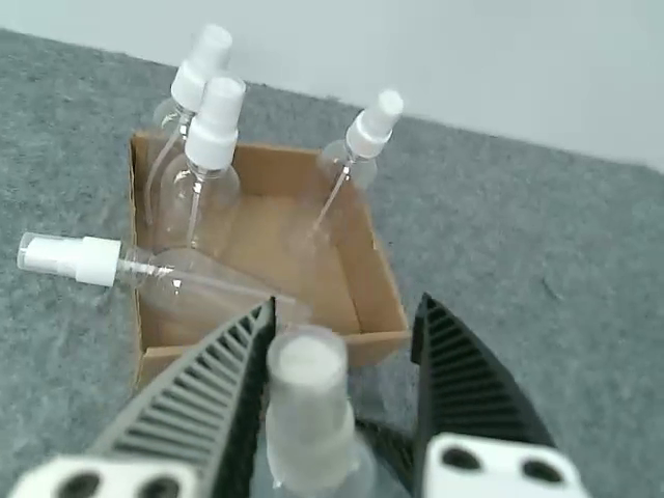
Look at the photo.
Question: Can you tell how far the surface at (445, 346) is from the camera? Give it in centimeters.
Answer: It's 10.9 cm away.

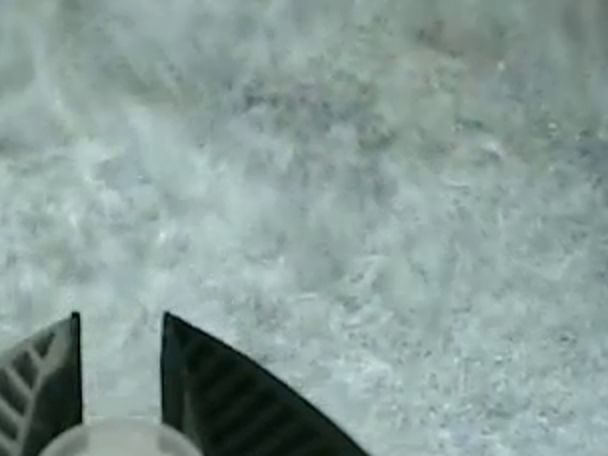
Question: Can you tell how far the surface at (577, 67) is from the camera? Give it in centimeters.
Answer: It's 18.3 cm away.

